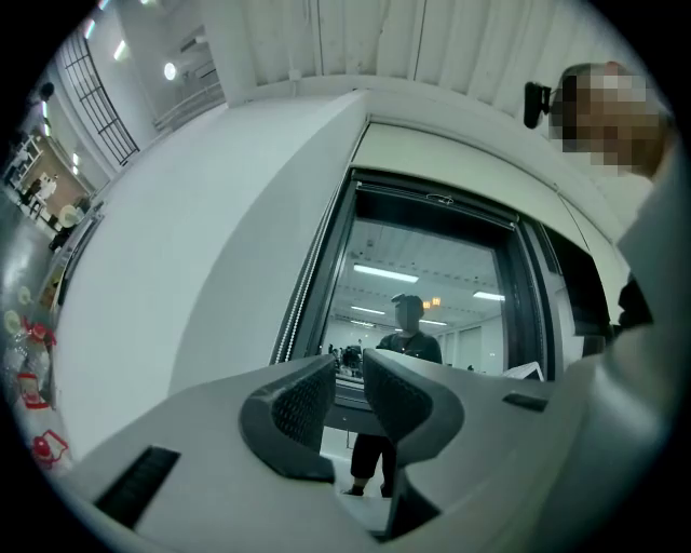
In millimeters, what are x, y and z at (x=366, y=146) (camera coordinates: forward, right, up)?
(660, 109, 619)

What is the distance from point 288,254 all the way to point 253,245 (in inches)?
4.69

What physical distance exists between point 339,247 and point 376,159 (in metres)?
0.452

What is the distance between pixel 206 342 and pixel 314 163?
0.430 meters

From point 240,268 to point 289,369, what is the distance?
0.625ft

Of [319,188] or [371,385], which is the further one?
[319,188]

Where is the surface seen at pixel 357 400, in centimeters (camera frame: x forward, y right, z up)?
(33.1, 3.3, -29.9)

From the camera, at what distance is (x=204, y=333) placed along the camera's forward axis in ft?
0.524

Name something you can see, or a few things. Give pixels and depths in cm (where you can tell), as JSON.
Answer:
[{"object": "thin beaded chain", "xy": [305, 284]}, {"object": "roller blind", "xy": [438, 203], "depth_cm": 57.7}]

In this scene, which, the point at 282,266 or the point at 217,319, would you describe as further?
the point at 282,266

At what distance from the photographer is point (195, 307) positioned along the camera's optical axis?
0.148m

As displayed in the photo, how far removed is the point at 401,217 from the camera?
0.670 meters

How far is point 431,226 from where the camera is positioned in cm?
67.0

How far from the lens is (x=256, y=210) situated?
218 mm

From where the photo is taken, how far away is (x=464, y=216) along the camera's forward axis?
0.583 m

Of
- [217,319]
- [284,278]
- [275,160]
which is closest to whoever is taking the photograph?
[217,319]

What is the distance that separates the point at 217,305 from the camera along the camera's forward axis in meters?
0.178

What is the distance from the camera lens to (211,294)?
0.548 ft
